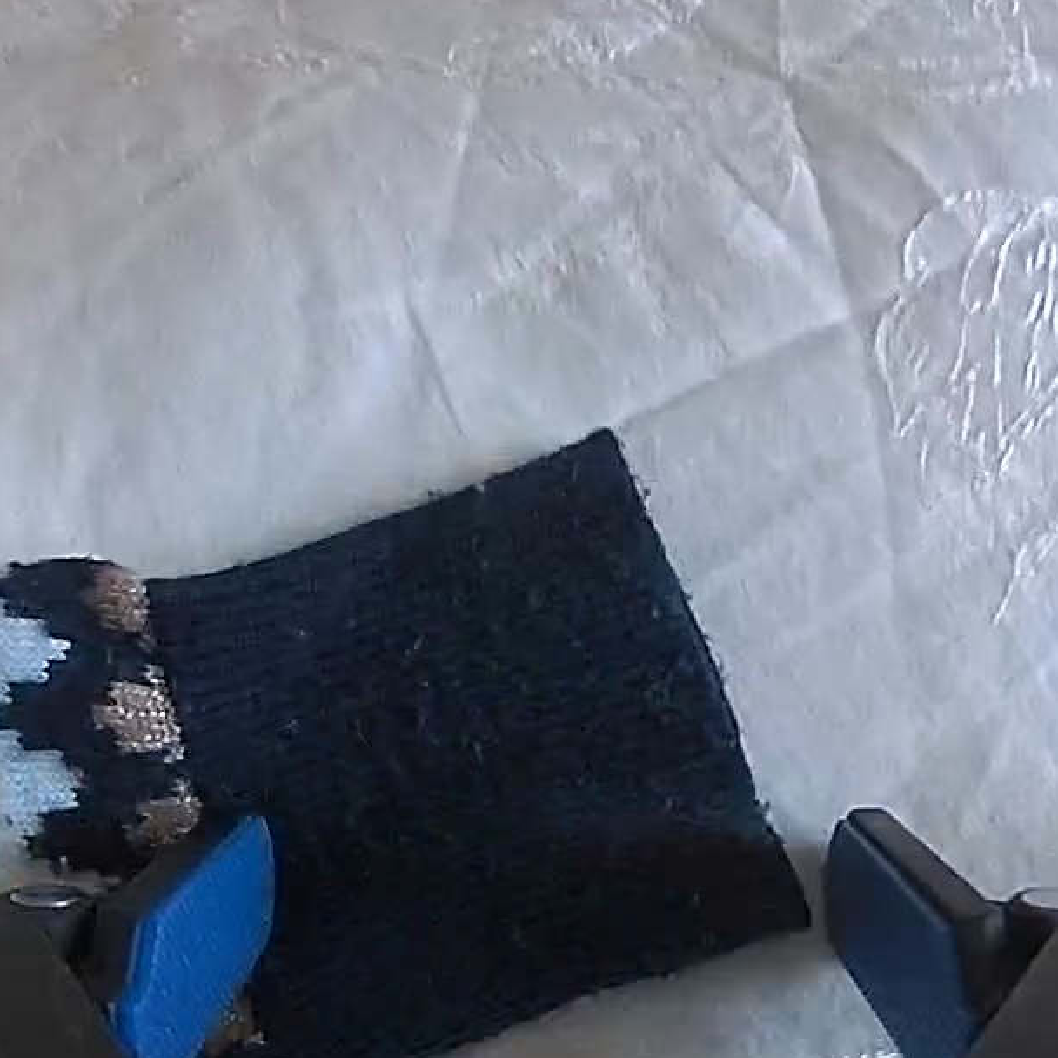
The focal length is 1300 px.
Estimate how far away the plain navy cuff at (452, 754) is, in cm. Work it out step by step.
Real span ≈ 6.8 cm
Opposite edges: (366, 524), (548, 1011)
Span in pixels = √((548 - 366)² + (1011 - 524)²) = 520 px
Depth = focal length × real span / span in pixels = 1300 × 6.8 / 520 = 17.0 cm
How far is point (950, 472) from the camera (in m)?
0.181
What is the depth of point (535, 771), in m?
0.159
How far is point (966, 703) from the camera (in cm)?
16.7
